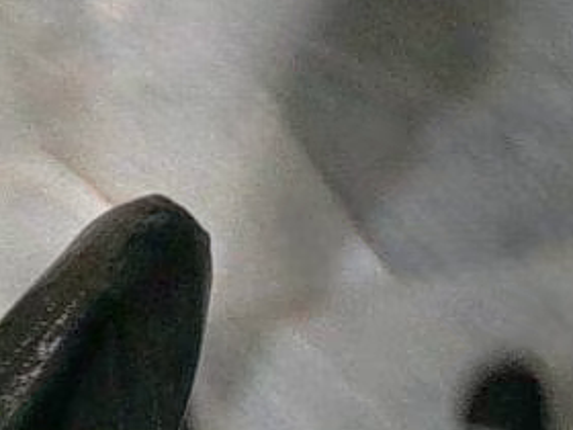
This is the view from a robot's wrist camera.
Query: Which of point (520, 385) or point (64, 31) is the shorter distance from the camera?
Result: point (520, 385)
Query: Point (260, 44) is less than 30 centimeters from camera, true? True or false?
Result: false
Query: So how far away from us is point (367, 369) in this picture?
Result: approximately 63.5 centimeters
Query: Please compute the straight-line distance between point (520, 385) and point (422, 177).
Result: approximately 17.4 centimeters
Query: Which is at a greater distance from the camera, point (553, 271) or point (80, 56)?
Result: point (80, 56)
